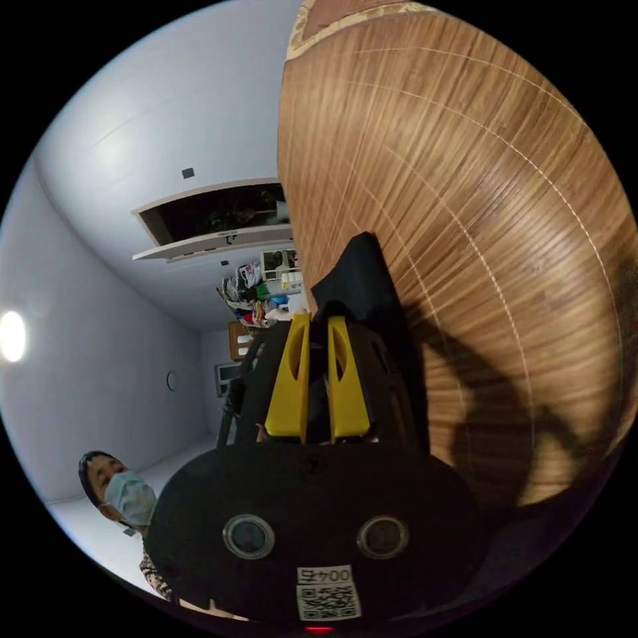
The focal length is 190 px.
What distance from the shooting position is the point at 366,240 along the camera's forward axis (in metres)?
0.24

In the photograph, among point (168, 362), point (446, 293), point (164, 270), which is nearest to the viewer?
point (446, 293)

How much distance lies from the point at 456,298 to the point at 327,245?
371 millimetres

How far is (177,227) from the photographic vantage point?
242.1 cm

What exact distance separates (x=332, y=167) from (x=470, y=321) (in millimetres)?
397

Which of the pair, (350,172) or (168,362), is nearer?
(350,172)

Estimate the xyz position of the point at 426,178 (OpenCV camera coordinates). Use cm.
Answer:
(10.2, -14.0, 12.9)

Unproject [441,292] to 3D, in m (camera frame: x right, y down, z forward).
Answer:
(0.114, -0.030, 0.154)

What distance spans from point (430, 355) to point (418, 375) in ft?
0.12

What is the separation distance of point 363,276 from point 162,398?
500.4 centimetres

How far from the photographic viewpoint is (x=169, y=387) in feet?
11.47

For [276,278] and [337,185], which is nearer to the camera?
[337,185]

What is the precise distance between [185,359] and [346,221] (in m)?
5.85

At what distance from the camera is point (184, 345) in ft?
14.84

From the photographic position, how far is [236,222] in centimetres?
292.8

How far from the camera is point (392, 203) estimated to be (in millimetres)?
189

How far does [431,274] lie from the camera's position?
16.1 cm

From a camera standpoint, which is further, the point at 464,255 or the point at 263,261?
the point at 263,261

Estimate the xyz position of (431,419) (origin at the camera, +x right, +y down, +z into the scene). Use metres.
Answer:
(0.132, 0.113, 0.182)

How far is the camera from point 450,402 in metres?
0.15

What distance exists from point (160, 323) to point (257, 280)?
2.96 metres

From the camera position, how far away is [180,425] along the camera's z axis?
3.49 m

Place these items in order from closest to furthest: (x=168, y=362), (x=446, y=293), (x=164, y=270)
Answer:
(x=446, y=293)
(x=164, y=270)
(x=168, y=362)
